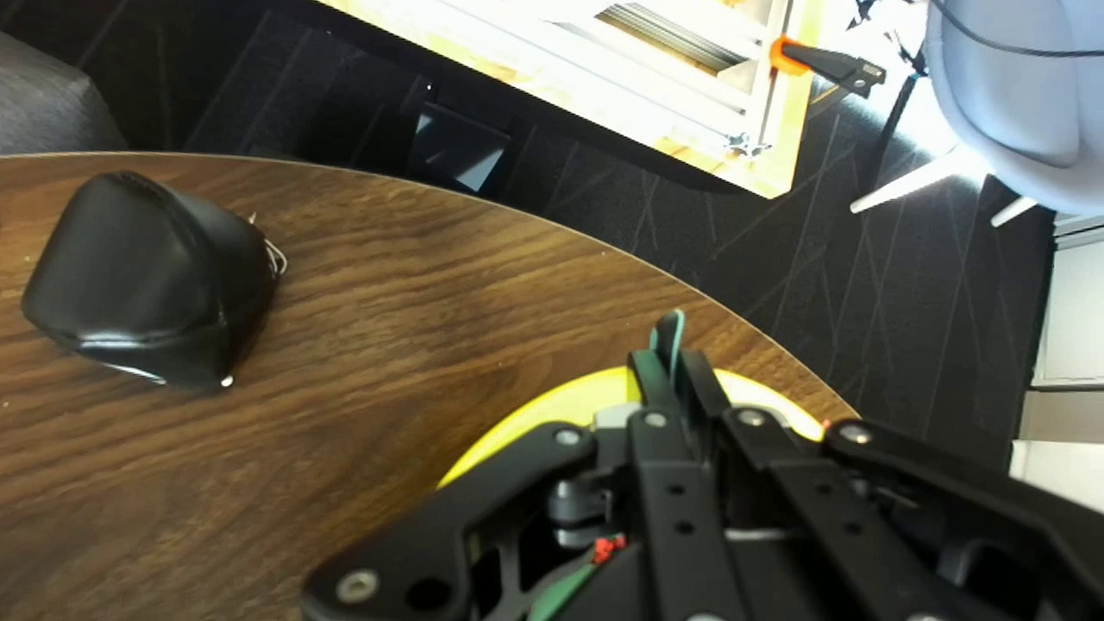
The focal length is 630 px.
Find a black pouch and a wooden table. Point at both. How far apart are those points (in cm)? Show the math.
Black pouch: pixel (147, 285), depth ≈ 16.4 cm
Wooden table: pixel (362, 345), depth ≈ 22.9 cm
Offset across the image ≈ 4.1 cm
Depth offset = 22.9 - 16.4 = 6.5 cm
Distance = sqrt(offset across the image^2 + depth offset^2) = sqrt(4.1^2 + 6.5^2) = 7.7 cm
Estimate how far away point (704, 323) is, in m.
0.276
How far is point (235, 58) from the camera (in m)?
1.183
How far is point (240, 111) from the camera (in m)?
1.176
